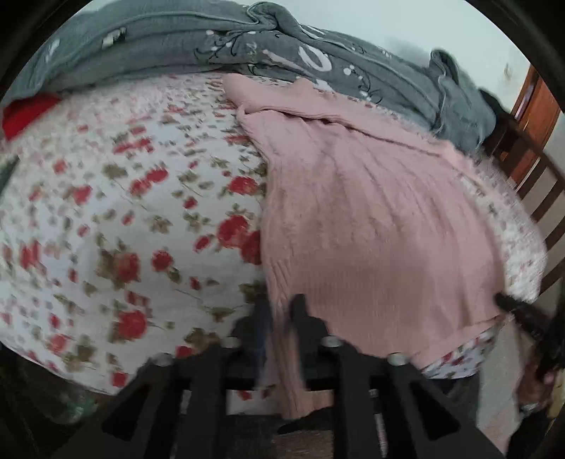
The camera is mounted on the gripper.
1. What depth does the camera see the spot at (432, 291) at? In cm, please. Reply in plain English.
In camera coordinates, the spot at (432, 291) has a depth of 14.2 cm.
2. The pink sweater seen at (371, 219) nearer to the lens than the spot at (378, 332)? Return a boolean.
false
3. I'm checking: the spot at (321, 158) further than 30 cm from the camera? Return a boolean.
false
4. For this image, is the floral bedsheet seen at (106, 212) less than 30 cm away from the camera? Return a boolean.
true
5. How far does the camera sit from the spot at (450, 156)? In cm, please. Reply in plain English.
As far as I can tell, the spot at (450, 156) is 31.9 cm from the camera.
